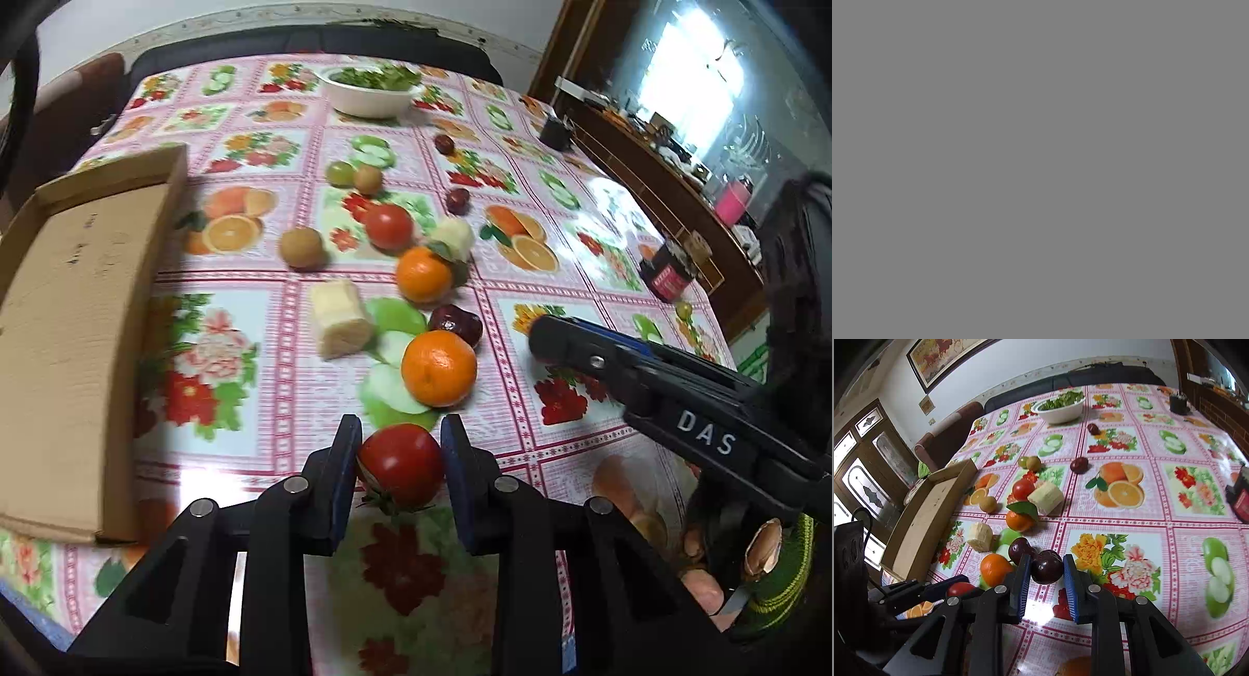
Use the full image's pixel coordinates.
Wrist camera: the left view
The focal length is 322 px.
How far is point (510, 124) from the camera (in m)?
0.469
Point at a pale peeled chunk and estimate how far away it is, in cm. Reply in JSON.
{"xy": [341, 316], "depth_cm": 14.4}
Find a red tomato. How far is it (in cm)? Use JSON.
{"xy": [400, 462], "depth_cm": 9.7}
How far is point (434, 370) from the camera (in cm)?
14.0
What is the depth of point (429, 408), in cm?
15.9
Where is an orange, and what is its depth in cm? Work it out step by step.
Position in the image: (437, 367)
Opposite edges: (399, 369), (477, 369)
Span in pixels = 477 − 399 = 78 px
Physical span ≈ 3.6 cm
Distance = focal length × physical span ÷ span in pixels = 322 × 3.6 ÷ 78 = 14.9 cm
